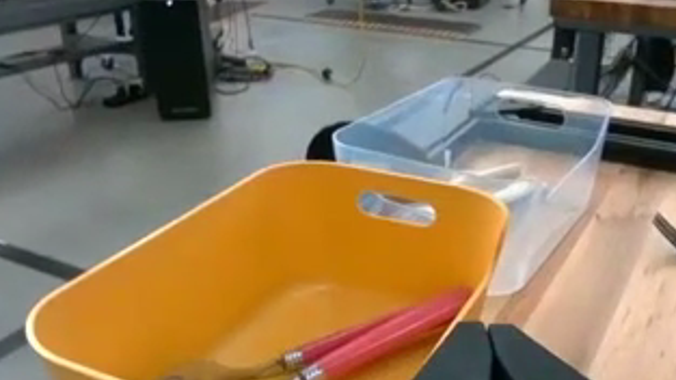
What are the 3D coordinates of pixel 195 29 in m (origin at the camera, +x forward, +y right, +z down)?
(3.509, -0.665, -0.763)

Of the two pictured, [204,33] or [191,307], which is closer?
[191,307]

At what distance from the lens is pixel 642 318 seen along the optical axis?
39.0 cm

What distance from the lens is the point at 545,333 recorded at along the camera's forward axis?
0.381 metres

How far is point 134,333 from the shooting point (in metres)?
0.322

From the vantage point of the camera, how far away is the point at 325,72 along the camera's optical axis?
4.201 meters

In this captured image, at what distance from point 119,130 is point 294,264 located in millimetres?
3197

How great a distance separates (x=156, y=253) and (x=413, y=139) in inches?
10.94

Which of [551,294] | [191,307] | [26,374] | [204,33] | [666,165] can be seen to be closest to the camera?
[191,307]

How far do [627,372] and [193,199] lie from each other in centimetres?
243.6

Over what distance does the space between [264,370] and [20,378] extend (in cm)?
164.5

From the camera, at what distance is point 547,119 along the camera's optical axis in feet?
1.988

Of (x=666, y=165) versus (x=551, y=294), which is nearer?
(x=551, y=294)

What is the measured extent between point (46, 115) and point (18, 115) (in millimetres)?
132

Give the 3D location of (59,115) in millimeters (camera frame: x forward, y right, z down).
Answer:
(3668, -1353, -359)

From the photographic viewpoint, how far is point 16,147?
3.268m

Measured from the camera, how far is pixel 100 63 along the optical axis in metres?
4.095

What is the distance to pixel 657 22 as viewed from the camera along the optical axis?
4.820 ft

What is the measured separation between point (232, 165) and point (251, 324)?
8.676 feet

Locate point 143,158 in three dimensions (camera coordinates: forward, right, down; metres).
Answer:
(3.113, -0.811, -0.127)

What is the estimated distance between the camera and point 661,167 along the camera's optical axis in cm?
59.8

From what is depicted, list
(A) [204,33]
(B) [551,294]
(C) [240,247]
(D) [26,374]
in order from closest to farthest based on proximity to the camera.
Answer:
(C) [240,247], (B) [551,294], (D) [26,374], (A) [204,33]
